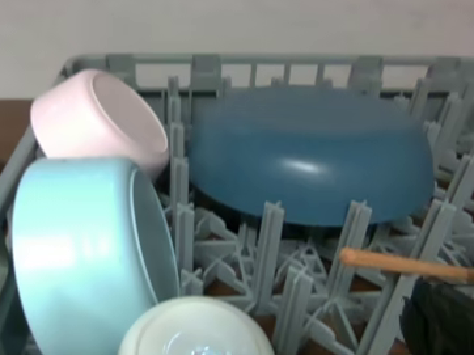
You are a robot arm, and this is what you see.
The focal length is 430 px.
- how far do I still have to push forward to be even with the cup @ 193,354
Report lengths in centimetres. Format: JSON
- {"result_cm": 3.6}
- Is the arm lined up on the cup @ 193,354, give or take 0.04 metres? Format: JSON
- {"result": false}
